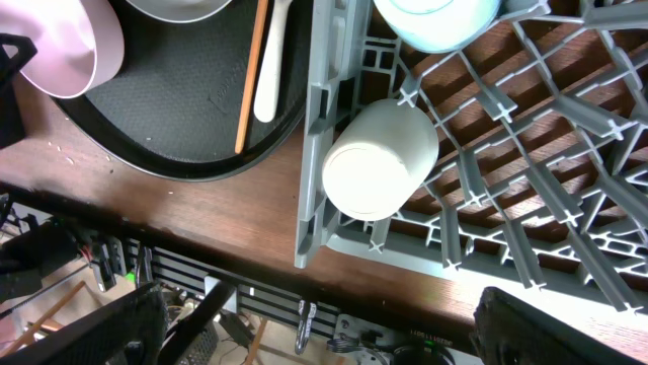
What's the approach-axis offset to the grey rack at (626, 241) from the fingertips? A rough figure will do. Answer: 6 inches
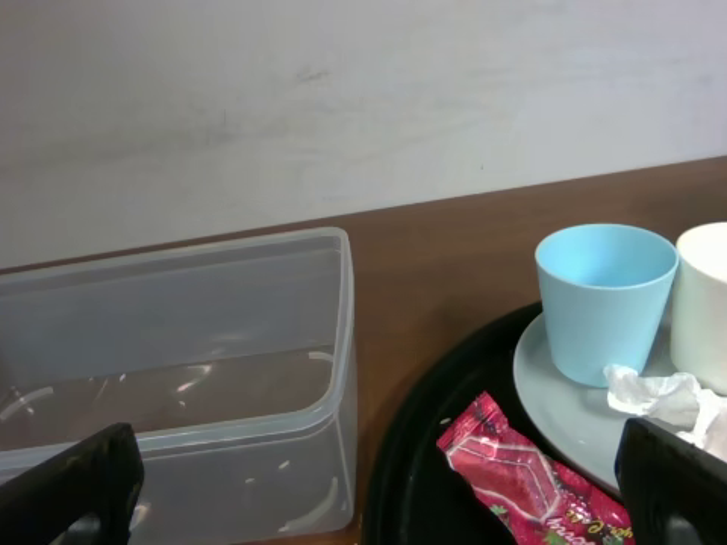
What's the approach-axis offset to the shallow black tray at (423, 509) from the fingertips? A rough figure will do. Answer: 4 inches
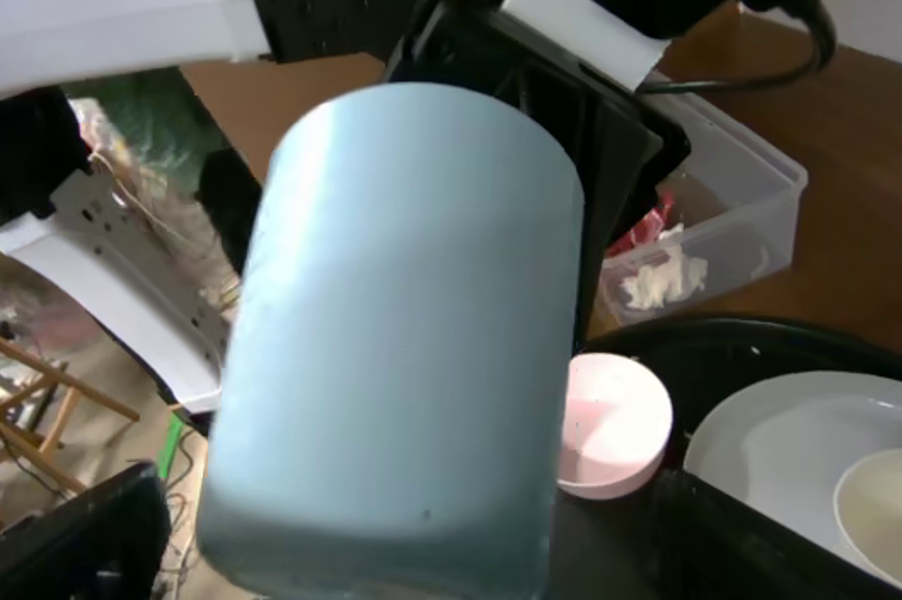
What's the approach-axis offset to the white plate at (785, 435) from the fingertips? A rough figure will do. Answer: 10 inches
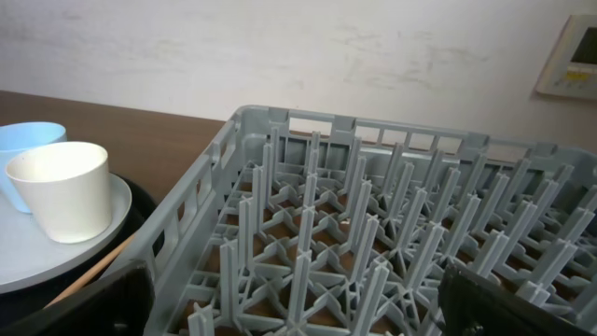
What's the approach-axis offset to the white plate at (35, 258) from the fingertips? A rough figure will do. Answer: 6 inches
